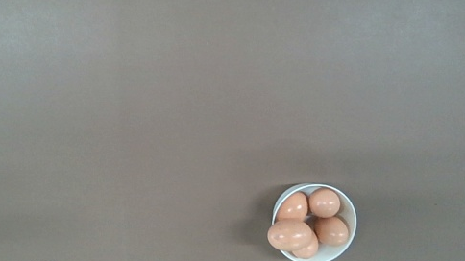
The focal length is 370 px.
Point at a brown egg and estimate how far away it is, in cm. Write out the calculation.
Pixel: (324, 202)
Edge pixels: (308, 202), (339, 202)
Span in the image = 339 - 308 = 31 px
Actual span ≈ 4.1 cm
Distance from the camera = focal length · actual span / span in the image = 370 · 4.1 / 31 = 48.9 cm
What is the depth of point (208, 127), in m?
0.537
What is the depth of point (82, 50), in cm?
51.7
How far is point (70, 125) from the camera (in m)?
0.534
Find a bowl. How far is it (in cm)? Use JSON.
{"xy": [329, 253], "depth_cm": 52.7}
